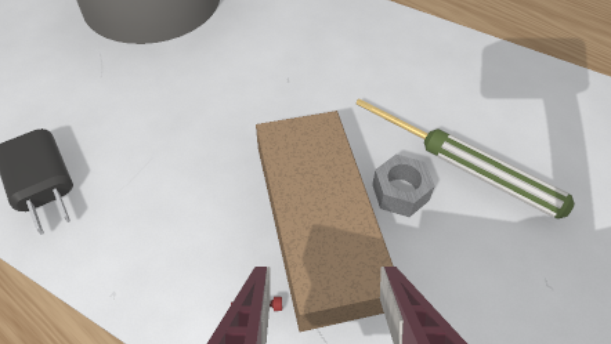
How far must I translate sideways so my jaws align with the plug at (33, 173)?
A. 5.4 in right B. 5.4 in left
B
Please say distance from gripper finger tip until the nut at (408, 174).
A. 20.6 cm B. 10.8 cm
B
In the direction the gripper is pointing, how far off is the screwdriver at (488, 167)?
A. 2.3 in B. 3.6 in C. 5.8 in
B
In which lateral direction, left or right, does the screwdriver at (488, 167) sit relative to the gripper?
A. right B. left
A
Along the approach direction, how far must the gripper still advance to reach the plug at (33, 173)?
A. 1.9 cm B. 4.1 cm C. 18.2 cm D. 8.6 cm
D
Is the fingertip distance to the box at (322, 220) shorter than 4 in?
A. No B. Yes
B
